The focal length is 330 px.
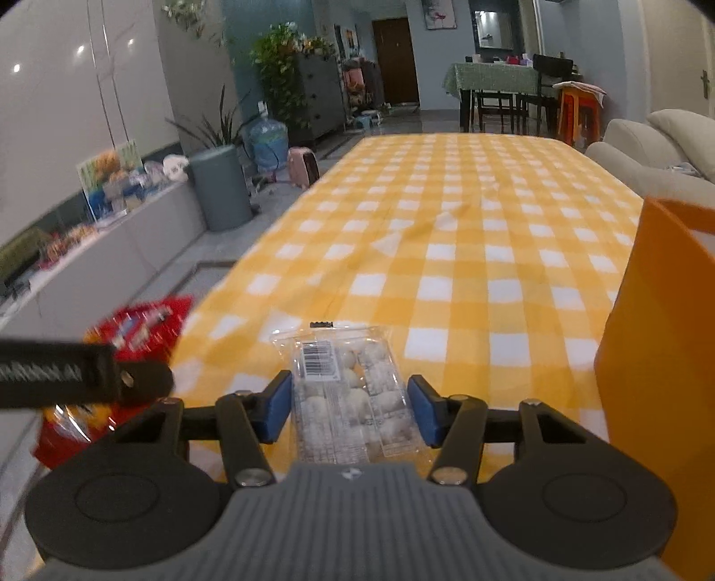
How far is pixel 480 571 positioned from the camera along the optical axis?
0.032 meters

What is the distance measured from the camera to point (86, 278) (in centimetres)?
93.1

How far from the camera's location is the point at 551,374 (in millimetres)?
176

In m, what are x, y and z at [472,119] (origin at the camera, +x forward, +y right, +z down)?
(3.068, 1.276, -1.957)

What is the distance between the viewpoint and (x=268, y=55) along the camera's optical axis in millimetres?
2133

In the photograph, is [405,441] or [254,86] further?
[254,86]

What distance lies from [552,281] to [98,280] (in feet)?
4.444

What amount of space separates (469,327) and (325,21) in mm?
5091

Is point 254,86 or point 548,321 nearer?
point 548,321

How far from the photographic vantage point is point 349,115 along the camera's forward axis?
385.0cm

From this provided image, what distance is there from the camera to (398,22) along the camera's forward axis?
3781 mm

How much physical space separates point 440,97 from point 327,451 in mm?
5183

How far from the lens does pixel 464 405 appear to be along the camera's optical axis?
0.089 m

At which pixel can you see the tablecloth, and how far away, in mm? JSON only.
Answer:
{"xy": [469, 250], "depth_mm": 303}

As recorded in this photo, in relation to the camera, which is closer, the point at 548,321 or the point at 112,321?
the point at 112,321

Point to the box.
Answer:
(657, 357)

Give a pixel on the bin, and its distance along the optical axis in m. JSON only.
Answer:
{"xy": [221, 187], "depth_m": 1.431}

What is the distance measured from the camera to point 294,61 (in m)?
2.285

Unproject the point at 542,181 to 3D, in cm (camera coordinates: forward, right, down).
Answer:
(44.6, 30.0, -18.9)

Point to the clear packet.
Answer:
(353, 393)

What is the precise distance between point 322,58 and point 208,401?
3.678 metres
